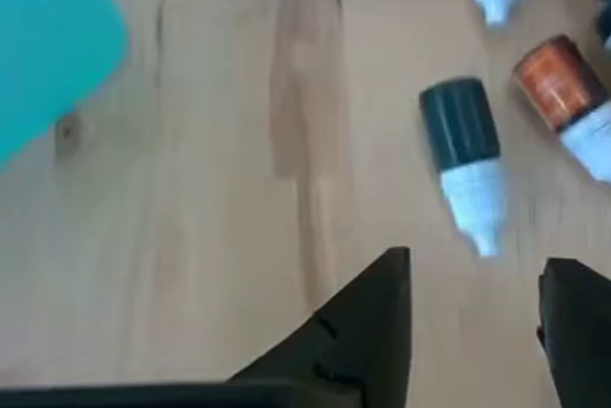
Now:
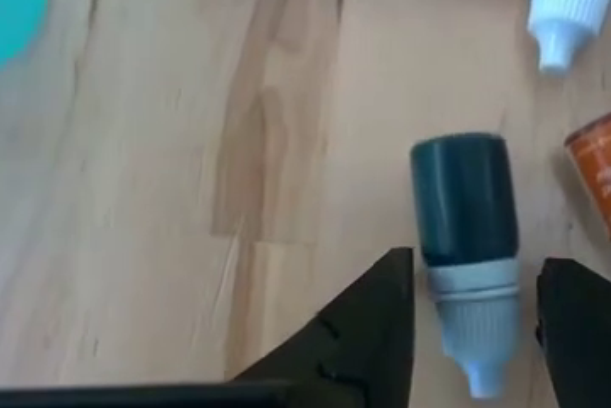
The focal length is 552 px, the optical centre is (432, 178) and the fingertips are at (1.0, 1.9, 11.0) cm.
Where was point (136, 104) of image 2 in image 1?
[205, 96]
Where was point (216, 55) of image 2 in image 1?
[255, 52]
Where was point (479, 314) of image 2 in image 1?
[480, 195]
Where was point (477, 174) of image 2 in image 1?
[466, 104]
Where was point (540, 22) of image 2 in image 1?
out of view
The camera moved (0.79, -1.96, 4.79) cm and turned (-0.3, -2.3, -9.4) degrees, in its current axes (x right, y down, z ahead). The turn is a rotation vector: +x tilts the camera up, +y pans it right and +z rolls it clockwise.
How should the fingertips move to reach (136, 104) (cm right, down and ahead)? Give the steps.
Same point in image 1: (205, 96)
Lens distortion: small
With the camera's turn undone = (205, 96) rotated by (0.3, 2.3, 9.4) degrees = (247, 61)
Parallax in x = 247 - 136 = 111 px
Pixels from centre = 247 - 432 = -185 px
Depth = (focal length × move right - pixels from centre × move ahead) / parallax = (552 × 0.79 - (-185) × 4.79) / 111 = (436.08 - (-886.15)) / 111 = 1322.23 / 111 = 11.9 cm
Right of the camera = (x - centre x) × depth / focal length = (136 - 432) × 11.9 / 552 = -6.4 cm
Down from the camera = (y - centre y) × depth / focal length = (104 - 178) × 11.9 / 552 = -1.6 cm
From the fingertips = (right, down, depth) - fingertips = (-6.4, -1.6, 11.9) - (1.0, 1.9, 11.0) = (-7.4, -3.5, 0.9) cm
Between the fingers? no
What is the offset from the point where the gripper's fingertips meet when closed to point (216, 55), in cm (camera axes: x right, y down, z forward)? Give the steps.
Same point in image 1: (255, 52)
Lens distortion: small
With the camera's turn undone = (255, 52) rotated by (0.3, 2.3, 9.4) degrees = (302, 25)
Parallax in x = 302 - 216 = 86 px
Pixels from centre = 302 - 432 = -130 px
Depth = (focal length × move right - pixels from centre × move ahead) / parallax = (552 × 0.79 - (-130) × 4.79) / 86 = (436.08 - (-622.7)) / 86 = 1058.78 / 86 = 12.3 cm
Right of the camera = (x - centre x) × depth / focal length = (216 - 432) × 12.3 / 552 = -4.8 cm
Down from the camera = (y - centre y) × depth / focal length = (55 - 178) × 12.3 / 552 = -2.7 cm
From the fingertips = (right, down, depth) - fingertips = (-4.8, -2.7, 12.3) - (1.0, 1.9, 11.0) = (-5.8, -4.6, 1.3) cm
Between the fingers? no
